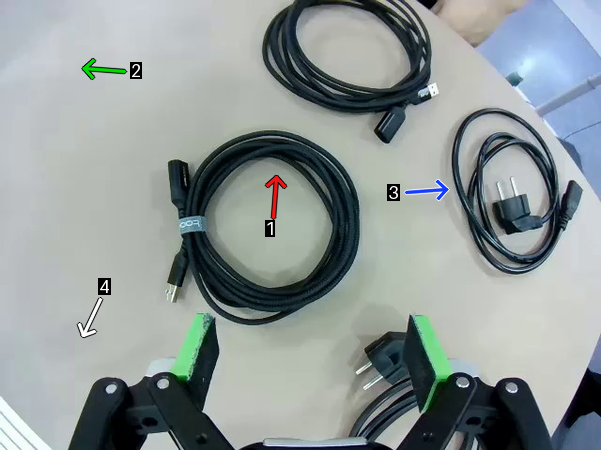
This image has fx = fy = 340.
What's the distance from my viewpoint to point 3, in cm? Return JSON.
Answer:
{"estimate_cm": 28.5}
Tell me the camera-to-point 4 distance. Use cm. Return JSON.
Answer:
{"estimate_cm": 21.9}
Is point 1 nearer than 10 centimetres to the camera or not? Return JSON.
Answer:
{"estimate": false}
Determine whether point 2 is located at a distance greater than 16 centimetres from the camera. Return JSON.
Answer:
{"estimate": true}
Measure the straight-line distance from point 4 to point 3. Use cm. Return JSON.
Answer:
{"estimate_cm": 33.2}
